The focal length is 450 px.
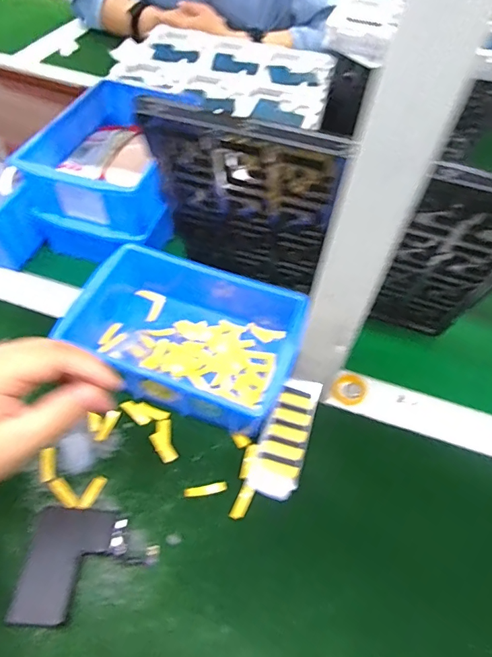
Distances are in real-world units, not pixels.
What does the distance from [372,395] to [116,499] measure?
9.88 inches

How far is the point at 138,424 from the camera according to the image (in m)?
0.406

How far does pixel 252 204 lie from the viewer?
374 mm

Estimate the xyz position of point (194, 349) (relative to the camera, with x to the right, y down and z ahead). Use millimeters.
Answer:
(-51, 21, 448)

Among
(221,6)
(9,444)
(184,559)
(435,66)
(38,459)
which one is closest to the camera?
(435,66)

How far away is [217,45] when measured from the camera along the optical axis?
77.5cm

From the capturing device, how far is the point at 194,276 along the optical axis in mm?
488

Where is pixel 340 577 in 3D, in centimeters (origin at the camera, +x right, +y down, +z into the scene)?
(7.2, 19.1, 33.9)

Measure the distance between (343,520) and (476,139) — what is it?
1.997ft

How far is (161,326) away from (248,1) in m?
0.704

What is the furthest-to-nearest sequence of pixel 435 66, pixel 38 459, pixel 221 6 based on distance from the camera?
pixel 221 6, pixel 38 459, pixel 435 66

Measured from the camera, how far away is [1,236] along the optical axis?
1.616ft

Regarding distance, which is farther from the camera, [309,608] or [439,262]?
[439,262]

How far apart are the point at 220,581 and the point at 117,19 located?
97.7 centimetres

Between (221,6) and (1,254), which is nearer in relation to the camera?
(1,254)

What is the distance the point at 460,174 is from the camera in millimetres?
273

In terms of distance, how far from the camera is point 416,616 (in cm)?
32.4

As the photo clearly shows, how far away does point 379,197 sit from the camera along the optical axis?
0.253 metres

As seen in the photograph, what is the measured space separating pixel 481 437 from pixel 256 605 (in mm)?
251

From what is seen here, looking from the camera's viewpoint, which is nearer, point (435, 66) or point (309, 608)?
point (435, 66)

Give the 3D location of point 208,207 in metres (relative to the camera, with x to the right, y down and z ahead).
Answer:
(-0.033, -0.108, 0.404)

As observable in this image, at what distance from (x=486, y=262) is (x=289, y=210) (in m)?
0.160

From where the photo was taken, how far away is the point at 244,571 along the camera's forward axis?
1.108 feet
